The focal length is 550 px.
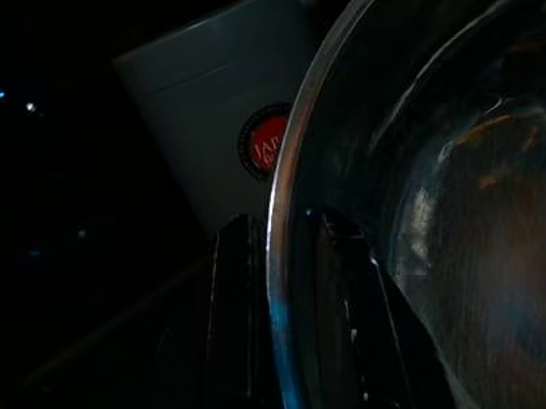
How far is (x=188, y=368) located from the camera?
0.230 ft

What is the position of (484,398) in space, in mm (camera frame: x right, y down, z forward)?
(48, 44, 129)

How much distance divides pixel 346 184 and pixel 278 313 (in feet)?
0.151

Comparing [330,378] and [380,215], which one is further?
[380,215]

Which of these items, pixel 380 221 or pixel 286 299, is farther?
pixel 380 221

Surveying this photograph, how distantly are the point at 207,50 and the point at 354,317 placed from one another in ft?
0.879

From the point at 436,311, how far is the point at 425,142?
0.134 ft

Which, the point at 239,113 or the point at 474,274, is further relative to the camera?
the point at 239,113

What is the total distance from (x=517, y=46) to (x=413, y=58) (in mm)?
32

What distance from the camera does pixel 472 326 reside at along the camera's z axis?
0.132m

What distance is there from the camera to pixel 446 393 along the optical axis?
0.071 metres

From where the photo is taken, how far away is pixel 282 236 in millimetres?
91

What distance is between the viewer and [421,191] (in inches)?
5.38

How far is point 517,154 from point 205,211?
249 mm

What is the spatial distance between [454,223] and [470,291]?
0.017 meters

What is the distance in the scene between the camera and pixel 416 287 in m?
0.132

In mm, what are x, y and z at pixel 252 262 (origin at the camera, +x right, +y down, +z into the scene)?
(-3, 9, 85)

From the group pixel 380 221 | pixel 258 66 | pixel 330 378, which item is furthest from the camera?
pixel 258 66

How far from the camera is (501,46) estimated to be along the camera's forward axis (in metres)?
0.139

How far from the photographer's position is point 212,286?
0.263 feet

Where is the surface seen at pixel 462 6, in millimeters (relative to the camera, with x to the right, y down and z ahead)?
(44, -46, 126)

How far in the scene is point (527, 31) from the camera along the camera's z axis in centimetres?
13.8

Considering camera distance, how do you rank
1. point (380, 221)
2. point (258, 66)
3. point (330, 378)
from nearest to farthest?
1. point (330, 378)
2. point (380, 221)
3. point (258, 66)
